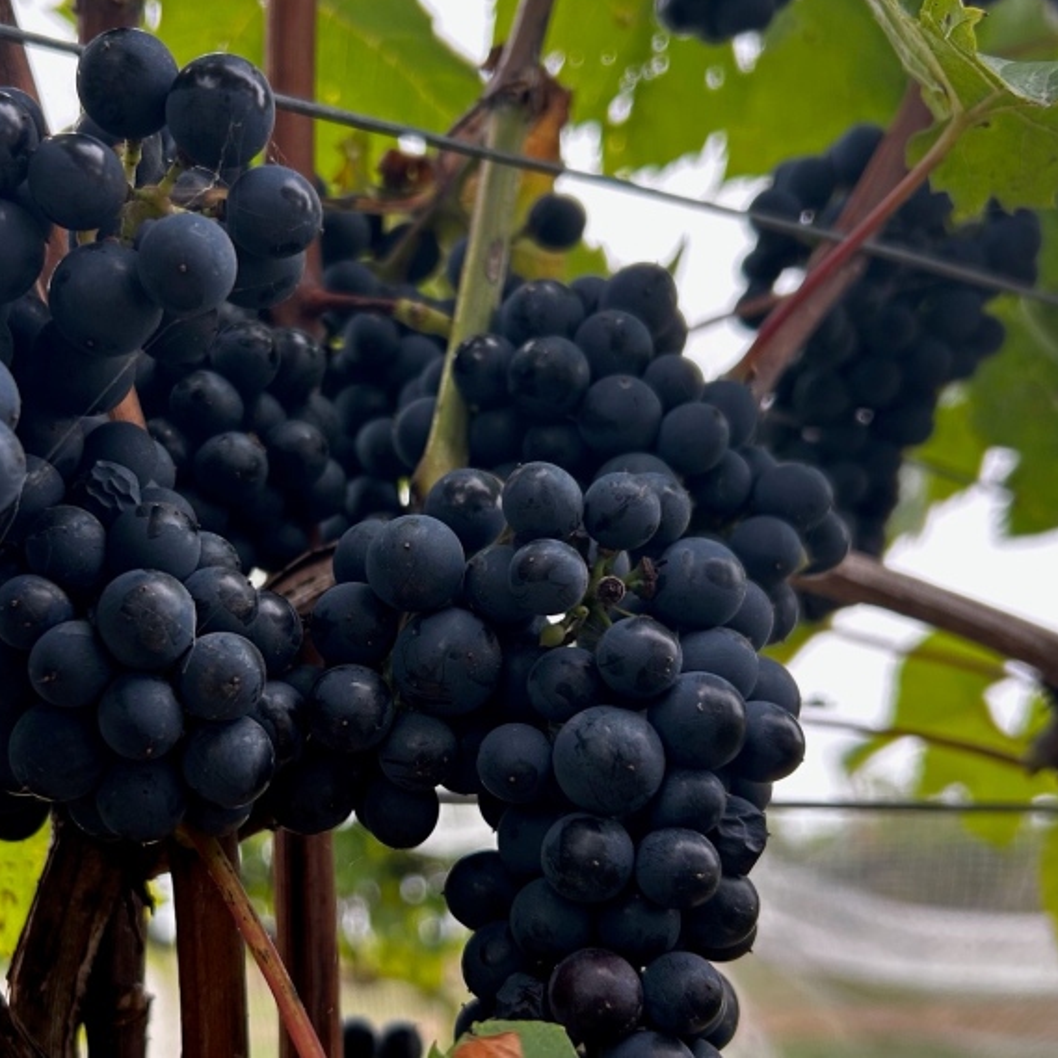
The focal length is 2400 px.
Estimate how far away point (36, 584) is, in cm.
29.8
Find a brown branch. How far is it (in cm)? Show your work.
Location: (833, 255)
Edges: (753, 391), (921, 95)
Span in the image = √((921 − 753)² + (391 − 95)²) = 340 px
Actual span ≈ 5.8 cm
Distance = focal length × actual span / span in the image = 2400 × 5.8 / 340 = 40.9 cm
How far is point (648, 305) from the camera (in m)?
0.369
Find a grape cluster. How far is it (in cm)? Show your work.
Location: (584, 411)
Edges: (341, 337), (830, 491)
Span in the image = √((830 − 341)² + (491 − 337)²) = 513 px
Actual span ≈ 7.8 cm
Distance = focal length × actual span / span in the image = 2400 × 7.8 / 513 = 36.5 cm
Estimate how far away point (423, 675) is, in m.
0.313
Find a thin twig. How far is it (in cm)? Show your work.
Location: (839, 263)
Edges: (748, 380), (969, 114)
Span in the image = √((969 − 748)² + (380 − 114)²) = 346 px
Actual span ≈ 5.8 cm
Distance = focal length × actual span / span in the image = 2400 × 5.8 / 346 = 40.2 cm
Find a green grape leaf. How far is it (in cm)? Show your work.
Location: (958, 735)
Edges: (913, 648), (1014, 839)
Span in the image = √((1014 − 913)² + (839 − 648)²) = 216 px
Actual span ≈ 5.5 cm
Distance = focal length × actual span / span in the image = 2400 × 5.5 / 216 = 61.1 cm
